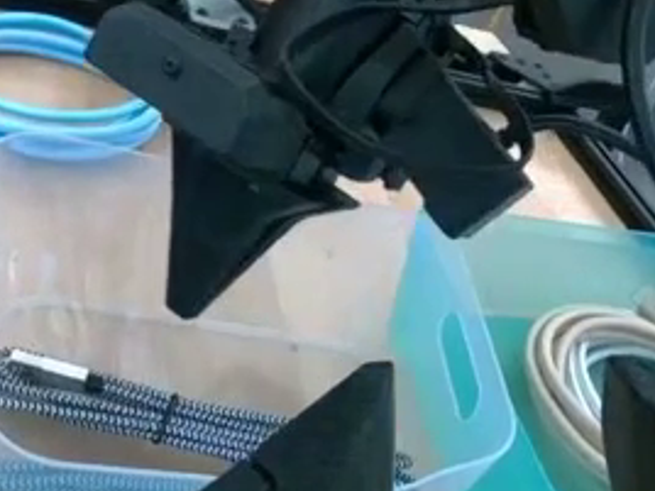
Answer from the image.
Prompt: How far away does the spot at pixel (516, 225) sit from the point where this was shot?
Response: Roughly 42.2 cm.

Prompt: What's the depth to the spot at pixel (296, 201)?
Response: Roughly 27.6 cm.

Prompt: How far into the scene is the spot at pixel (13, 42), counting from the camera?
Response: Roughly 50.8 cm.

